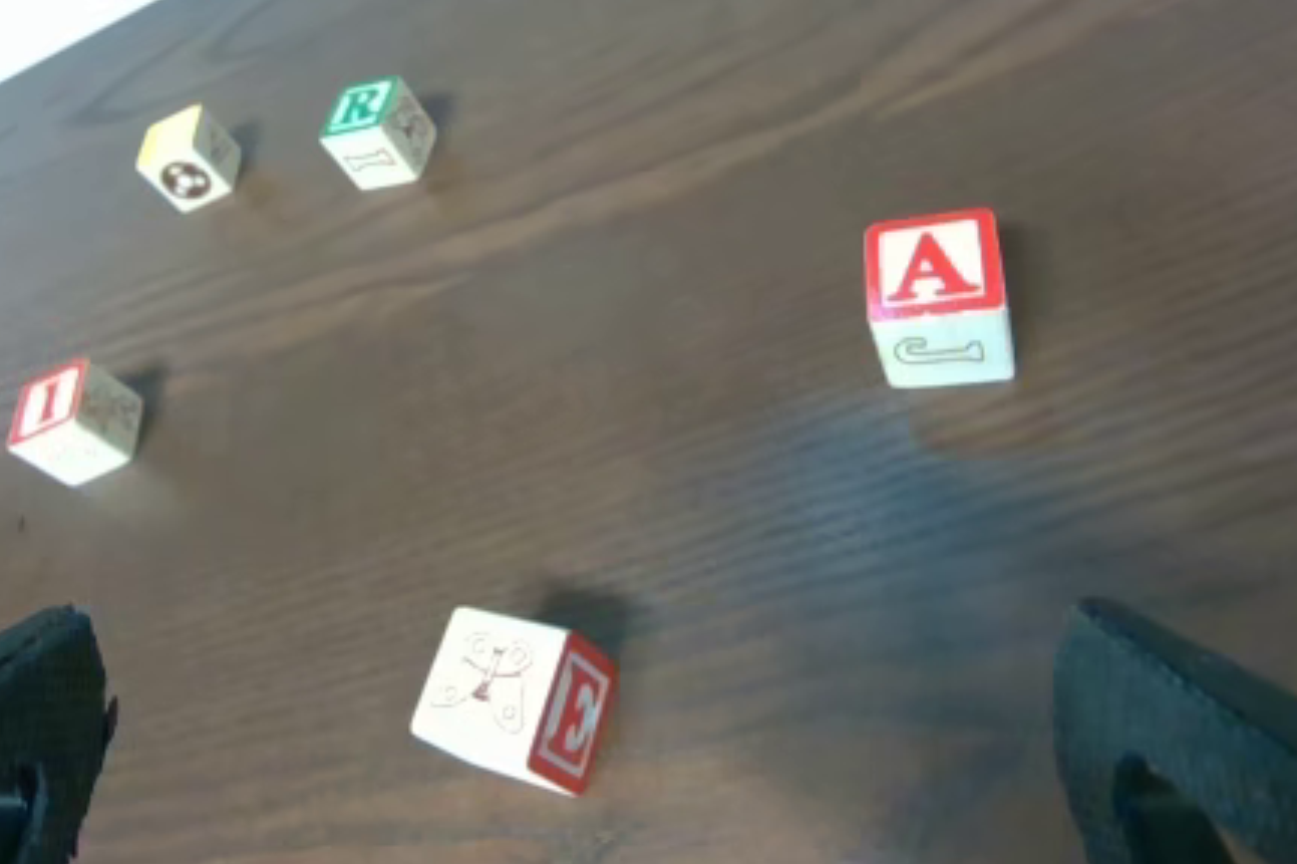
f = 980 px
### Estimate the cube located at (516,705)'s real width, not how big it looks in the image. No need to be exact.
4 cm

